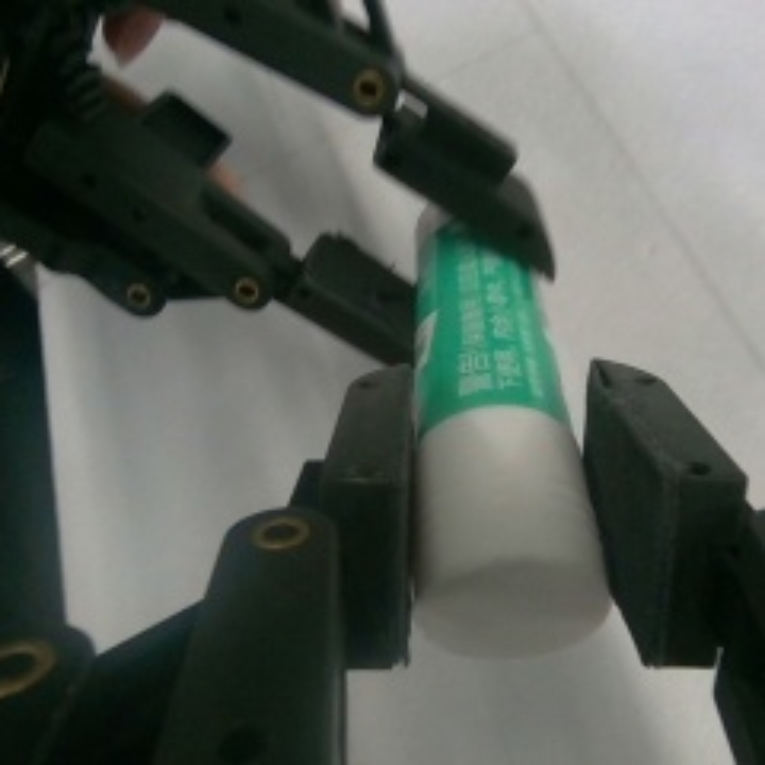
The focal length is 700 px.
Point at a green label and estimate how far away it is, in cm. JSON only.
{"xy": [482, 352], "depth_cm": 9.5}
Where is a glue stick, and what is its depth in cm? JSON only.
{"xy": [511, 591], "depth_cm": 7.9}
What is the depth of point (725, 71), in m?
0.203
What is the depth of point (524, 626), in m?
0.083
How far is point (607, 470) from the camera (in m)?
0.087
